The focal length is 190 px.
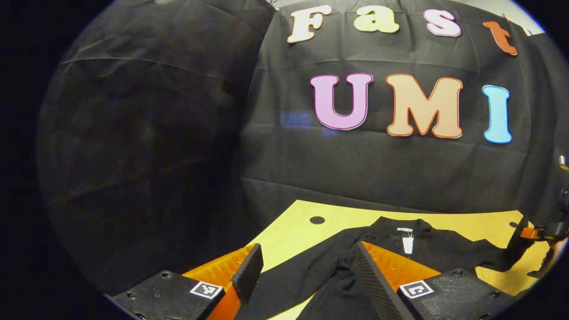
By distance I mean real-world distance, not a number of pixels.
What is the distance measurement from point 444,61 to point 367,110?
1.600 feet

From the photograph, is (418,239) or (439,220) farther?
(439,220)

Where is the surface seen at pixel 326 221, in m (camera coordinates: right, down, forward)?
(0.134, 0.233, 0.575)

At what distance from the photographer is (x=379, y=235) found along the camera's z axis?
46.0 centimetres

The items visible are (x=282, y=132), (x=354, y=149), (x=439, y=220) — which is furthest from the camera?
(x=282, y=132)

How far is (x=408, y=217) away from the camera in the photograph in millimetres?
556

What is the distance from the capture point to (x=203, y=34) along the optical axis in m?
0.558

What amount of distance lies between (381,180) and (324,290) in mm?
598

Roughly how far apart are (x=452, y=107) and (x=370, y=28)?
1.977 feet

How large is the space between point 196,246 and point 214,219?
18.6 cm

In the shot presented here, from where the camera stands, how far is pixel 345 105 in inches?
30.82

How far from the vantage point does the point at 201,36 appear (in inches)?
21.81

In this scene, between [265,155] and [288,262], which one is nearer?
[288,262]

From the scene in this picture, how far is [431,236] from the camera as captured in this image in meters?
0.390

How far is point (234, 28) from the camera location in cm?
70.8

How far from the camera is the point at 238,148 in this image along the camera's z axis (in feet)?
3.212

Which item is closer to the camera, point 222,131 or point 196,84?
point 196,84

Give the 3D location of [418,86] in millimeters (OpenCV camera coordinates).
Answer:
(557, -361, 577)

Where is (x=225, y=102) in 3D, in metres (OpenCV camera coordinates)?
(-0.290, -0.305, 0.821)

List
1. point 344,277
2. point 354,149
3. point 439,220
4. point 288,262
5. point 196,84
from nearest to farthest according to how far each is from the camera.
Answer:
point 344,277 → point 288,262 → point 439,220 → point 196,84 → point 354,149

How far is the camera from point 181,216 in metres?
0.616

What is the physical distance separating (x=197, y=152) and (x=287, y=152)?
44.8 centimetres

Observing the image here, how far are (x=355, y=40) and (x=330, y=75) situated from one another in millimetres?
260
